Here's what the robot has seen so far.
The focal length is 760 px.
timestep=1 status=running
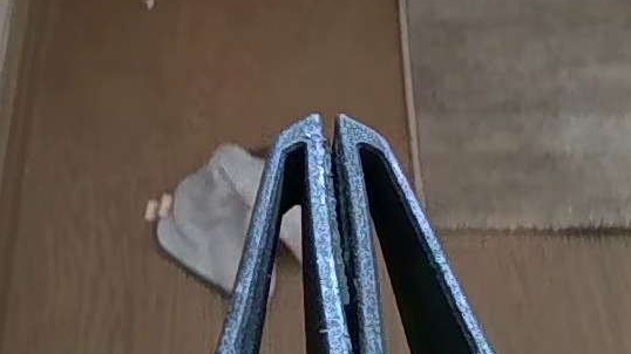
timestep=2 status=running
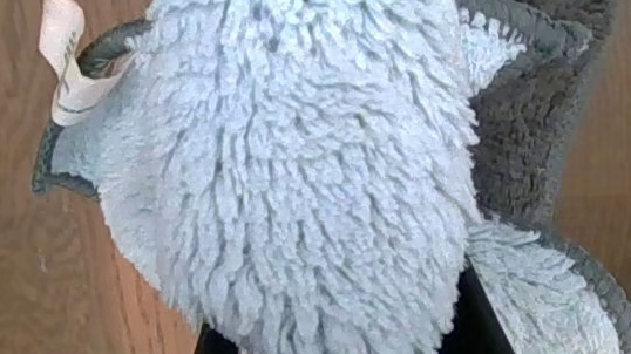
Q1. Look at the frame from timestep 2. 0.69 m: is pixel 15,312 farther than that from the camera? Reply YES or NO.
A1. NO

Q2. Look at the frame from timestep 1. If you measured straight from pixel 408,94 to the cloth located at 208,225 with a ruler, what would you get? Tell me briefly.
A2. Roughly 0.255 m.

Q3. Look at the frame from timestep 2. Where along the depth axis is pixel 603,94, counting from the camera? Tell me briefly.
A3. Around 0.481 m.

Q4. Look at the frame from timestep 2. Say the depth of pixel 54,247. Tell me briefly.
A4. Looks like 0.500 m.

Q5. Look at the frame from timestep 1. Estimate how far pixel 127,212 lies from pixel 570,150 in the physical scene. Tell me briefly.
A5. That's roughly 0.451 m.

